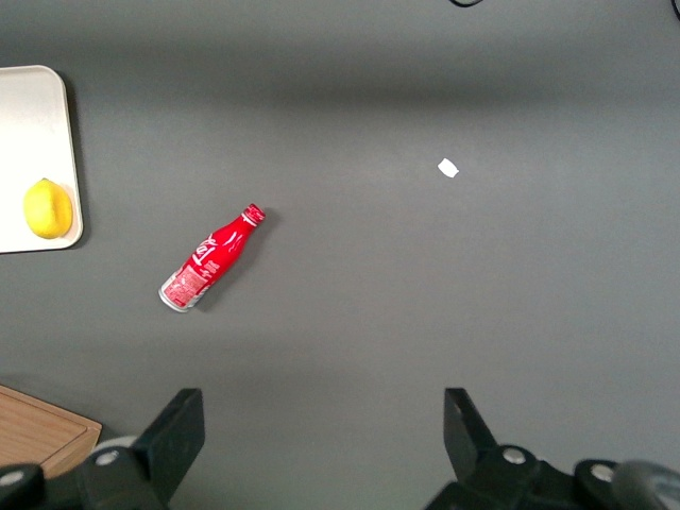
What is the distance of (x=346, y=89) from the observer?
1.870 ft

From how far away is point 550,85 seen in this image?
56.8 centimetres

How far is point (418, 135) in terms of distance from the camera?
1.893 ft

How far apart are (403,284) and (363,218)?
0.109 m

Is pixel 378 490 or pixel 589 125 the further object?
pixel 378 490

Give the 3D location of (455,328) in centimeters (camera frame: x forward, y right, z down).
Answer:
(60.8, 15.7, 11.1)

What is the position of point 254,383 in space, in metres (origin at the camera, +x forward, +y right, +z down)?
(0.620, -0.135, 0.193)

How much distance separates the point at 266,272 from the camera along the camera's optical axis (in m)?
0.597

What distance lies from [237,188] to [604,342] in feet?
1.860

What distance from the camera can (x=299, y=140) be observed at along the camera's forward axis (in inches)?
22.75

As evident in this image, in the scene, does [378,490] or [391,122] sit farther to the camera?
[378,490]

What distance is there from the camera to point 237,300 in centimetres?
60.2

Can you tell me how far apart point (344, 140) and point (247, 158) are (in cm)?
13.7

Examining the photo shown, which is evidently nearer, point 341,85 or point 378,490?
point 341,85

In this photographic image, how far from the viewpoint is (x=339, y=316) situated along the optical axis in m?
0.606

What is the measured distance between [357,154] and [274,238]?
0.164m

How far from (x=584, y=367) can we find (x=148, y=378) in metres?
0.636

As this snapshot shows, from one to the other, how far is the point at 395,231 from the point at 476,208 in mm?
117

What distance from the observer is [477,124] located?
57.4 centimetres

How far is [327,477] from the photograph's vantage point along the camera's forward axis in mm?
641

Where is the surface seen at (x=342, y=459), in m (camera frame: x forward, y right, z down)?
(0.636, -0.006, 0.313)
